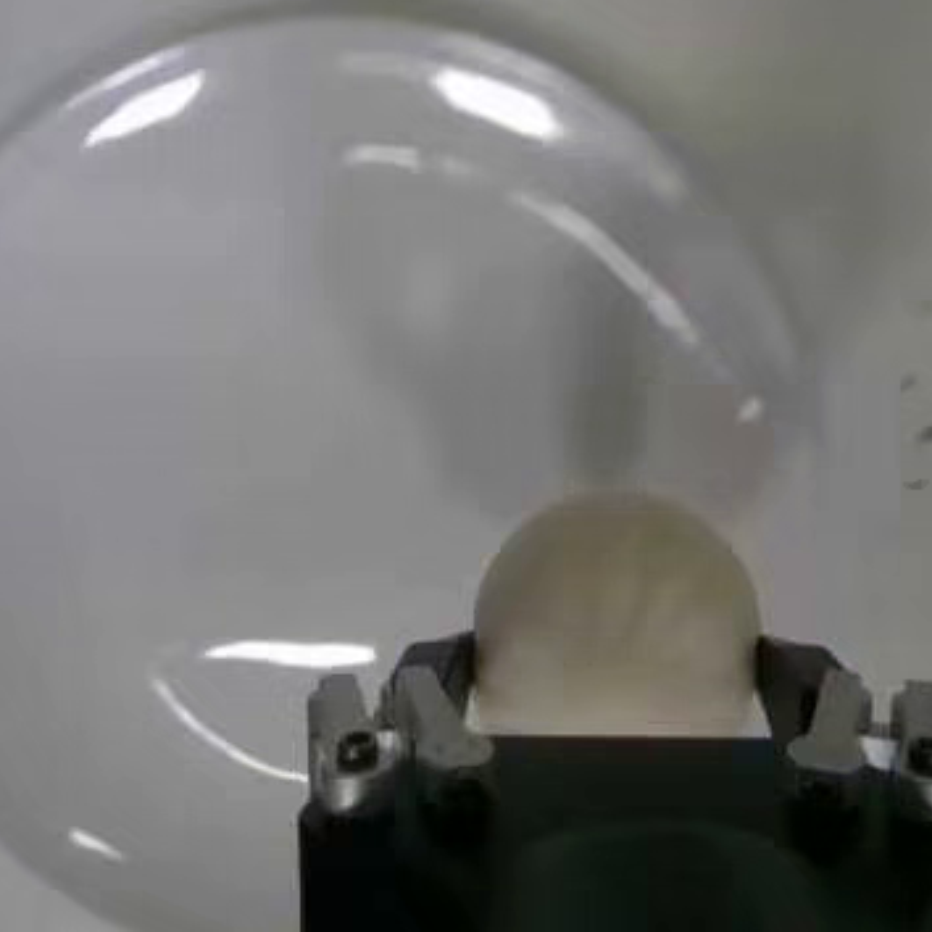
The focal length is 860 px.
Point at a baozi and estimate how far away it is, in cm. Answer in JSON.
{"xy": [612, 614], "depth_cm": 22.0}
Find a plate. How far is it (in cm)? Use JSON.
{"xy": [143, 435], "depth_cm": 30.2}
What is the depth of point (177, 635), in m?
0.307
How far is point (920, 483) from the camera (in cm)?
34.1
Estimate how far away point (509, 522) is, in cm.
31.8
